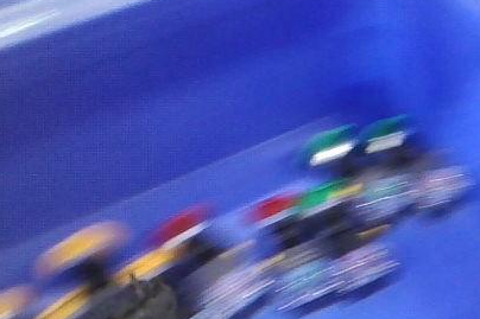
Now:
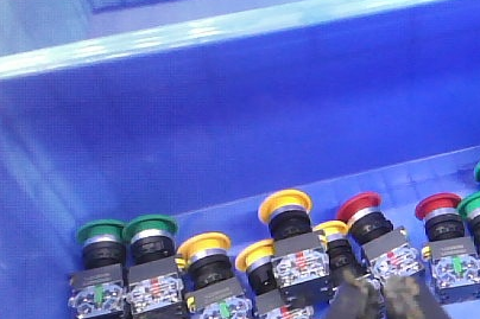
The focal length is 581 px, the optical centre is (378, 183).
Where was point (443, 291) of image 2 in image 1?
[294, 310]
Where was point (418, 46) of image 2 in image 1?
[206, 33]
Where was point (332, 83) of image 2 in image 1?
[104, 95]
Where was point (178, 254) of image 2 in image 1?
out of view
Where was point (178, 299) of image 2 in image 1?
out of view
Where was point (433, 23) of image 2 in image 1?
[215, 2]
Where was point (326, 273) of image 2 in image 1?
out of view
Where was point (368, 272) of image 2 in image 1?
[204, 308]
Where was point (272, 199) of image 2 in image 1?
[61, 252]
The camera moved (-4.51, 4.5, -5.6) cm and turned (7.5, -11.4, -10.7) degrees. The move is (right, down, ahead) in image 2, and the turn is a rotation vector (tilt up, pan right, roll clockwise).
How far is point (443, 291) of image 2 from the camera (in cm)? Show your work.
Match in image 1: (294, 310)
Lens distortion: small
Corrected for the turn = (294, 310) rotated by (-7.5, 11.4, 10.7) degrees = (379, 382)
Parallax in y = 382 - 291 = 91 px
Pixels from centre = 382 - 183 = 199 px
Depth = (focal length * move down - pixels from centre * move ahead) / parallax = (581 * 4.5 - 199 * (-5.6)) / 91 = (2614.5 - (-1114.4)) / 91 = 3728.9 / 91 = 41.0 cm
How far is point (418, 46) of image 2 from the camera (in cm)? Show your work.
Match in image 1: (206, 33)
Lens distortion: small
Corrected for the turn = (206, 33) rotated by (-7.5, 11.4, 10.7) degrees = (350, 98)
Parallax in x = 350 - 418 = -68 px
Pixels from centre = 350 - 378 = -28 px
Depth = (focal length * move right - pixels from centre * move ahead) / parallax = (581 * (-4.51) - (-28) * (-5.6)) / (-68) = (-2620.31 - 156.8) / (-68) = -2777.11 / (-68) = 40.8 cm
